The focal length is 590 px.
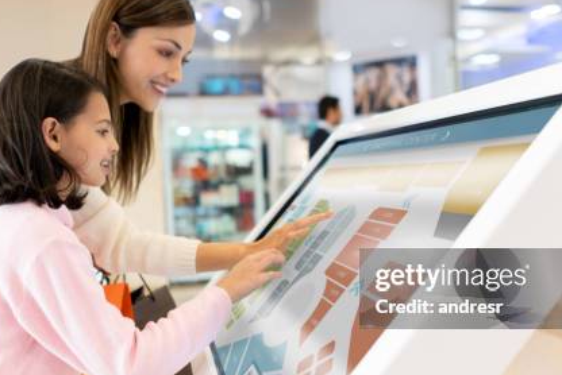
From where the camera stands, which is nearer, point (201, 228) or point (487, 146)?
point (487, 146)

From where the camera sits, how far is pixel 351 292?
607 millimetres

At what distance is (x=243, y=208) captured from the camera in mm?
5570

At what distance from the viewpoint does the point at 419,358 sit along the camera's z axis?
393mm

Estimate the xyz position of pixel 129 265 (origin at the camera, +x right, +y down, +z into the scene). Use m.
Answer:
(-0.28, 0.14, 1.09)

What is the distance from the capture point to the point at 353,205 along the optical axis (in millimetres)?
777

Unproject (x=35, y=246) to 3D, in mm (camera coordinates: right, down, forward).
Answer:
(-261, 63, 632)

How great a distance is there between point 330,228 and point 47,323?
36cm

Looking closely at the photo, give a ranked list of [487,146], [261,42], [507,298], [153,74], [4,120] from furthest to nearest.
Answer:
[261,42], [153,74], [4,120], [487,146], [507,298]

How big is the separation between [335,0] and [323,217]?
491cm

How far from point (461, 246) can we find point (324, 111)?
14.1 feet

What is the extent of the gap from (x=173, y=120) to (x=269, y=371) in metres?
4.76

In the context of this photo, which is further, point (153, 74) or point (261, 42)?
point (261, 42)

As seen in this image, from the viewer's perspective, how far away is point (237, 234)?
5.57 meters

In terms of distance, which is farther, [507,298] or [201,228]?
[201,228]

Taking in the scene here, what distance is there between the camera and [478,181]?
52cm

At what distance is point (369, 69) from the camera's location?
18.2 feet

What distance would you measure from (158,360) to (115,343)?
0.05m

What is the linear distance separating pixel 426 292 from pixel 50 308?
1.27 ft

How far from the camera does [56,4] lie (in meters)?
4.92

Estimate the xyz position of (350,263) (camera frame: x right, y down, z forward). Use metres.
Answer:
(0.08, 0.09, 0.66)

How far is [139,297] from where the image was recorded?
3.67 feet

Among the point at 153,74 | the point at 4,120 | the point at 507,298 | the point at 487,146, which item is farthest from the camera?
the point at 153,74
